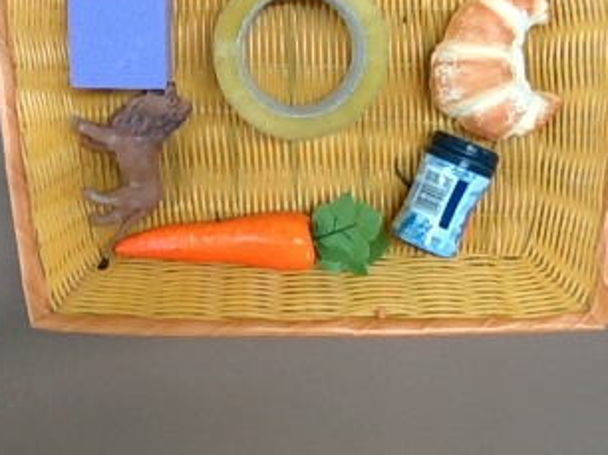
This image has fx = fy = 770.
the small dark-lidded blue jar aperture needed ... 0.040 m
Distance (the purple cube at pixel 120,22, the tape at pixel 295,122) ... 0.125 m
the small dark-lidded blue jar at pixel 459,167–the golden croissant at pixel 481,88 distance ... 0.053 m
